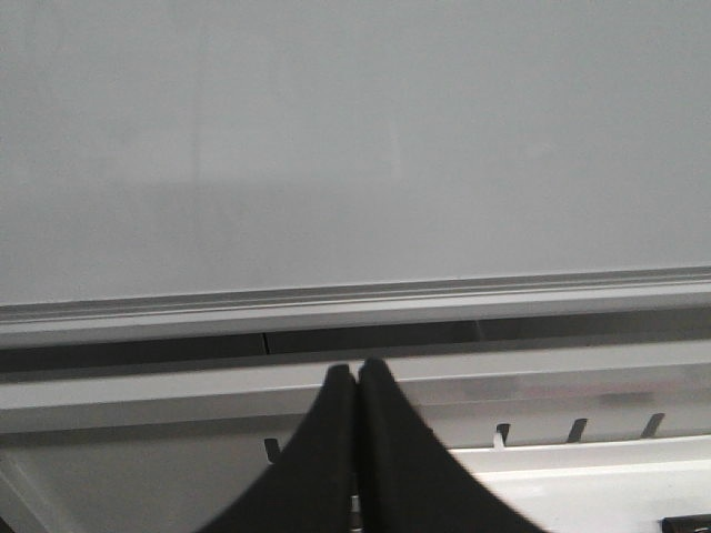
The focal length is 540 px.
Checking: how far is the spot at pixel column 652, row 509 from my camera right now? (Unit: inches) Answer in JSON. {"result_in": 10.6}
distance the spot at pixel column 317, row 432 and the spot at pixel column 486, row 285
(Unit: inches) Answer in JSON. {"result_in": 7.1}
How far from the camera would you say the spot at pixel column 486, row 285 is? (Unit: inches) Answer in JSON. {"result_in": 9.9}
